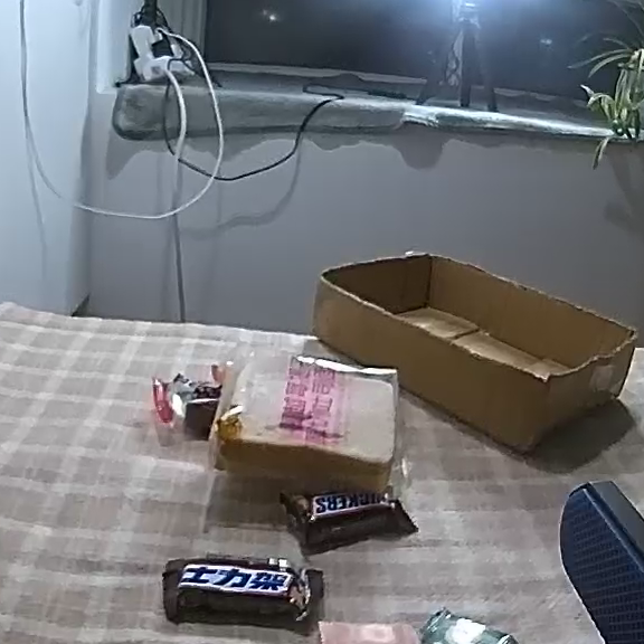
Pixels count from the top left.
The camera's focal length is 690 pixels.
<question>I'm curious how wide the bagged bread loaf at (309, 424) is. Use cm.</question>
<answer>10.4 centimeters</answer>
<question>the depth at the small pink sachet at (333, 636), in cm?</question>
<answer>29.7 centimeters</answer>
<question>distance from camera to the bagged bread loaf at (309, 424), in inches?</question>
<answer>15.4 inches</answer>
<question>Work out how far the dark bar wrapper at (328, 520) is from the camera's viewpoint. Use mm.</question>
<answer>367 millimeters</answer>
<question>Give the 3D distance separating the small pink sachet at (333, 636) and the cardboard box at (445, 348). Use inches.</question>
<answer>10.0 inches</answer>
